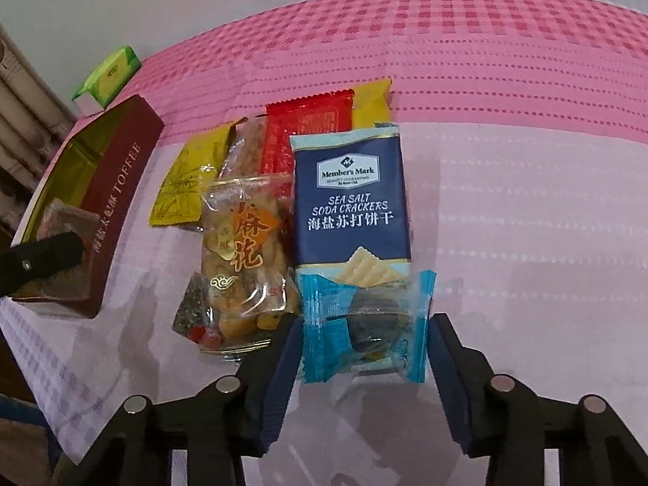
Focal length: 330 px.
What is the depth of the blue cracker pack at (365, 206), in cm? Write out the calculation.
Physical size ≈ 5.1 cm
Opposite edges: (295, 214), (406, 202)
Size in pixels = sqrt((406 - 295)^2 + (214 - 202)^2) = 112 px
Distance = focal length * physical size / size in pixels = 330 * 5.1 / 112 = 15.0 cm
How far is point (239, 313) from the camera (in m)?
0.124
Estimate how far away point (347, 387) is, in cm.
14.2
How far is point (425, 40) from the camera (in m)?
0.262
